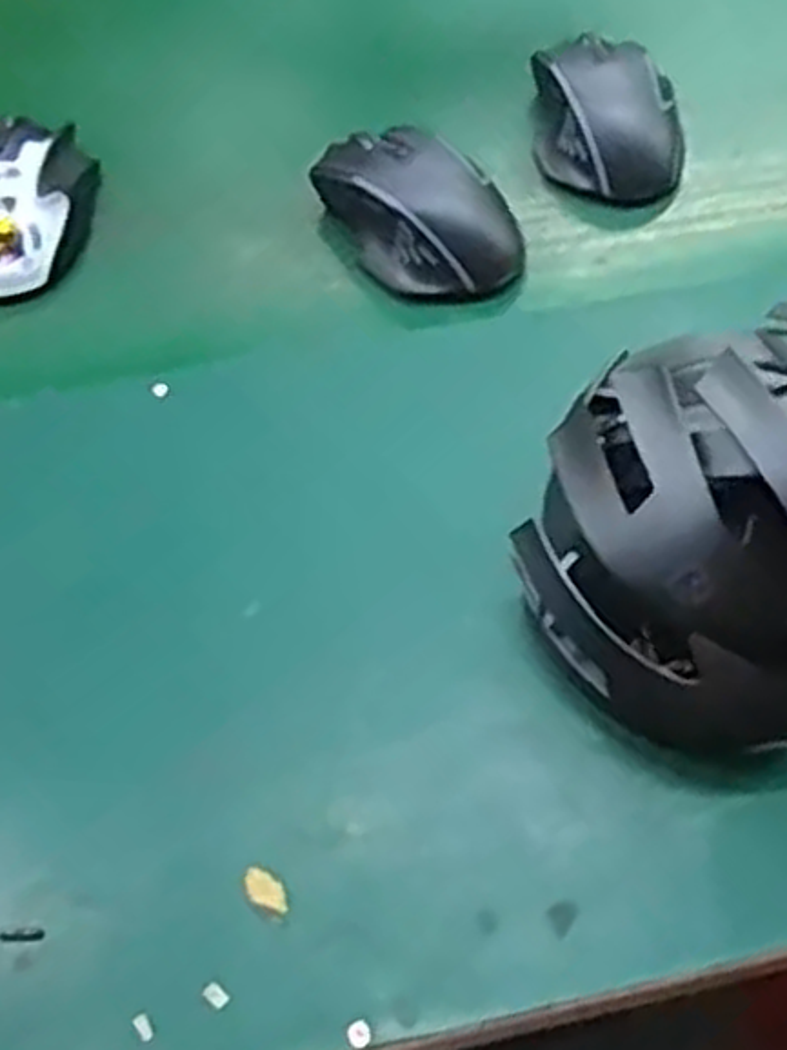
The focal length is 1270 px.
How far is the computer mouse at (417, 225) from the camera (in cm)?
61.1
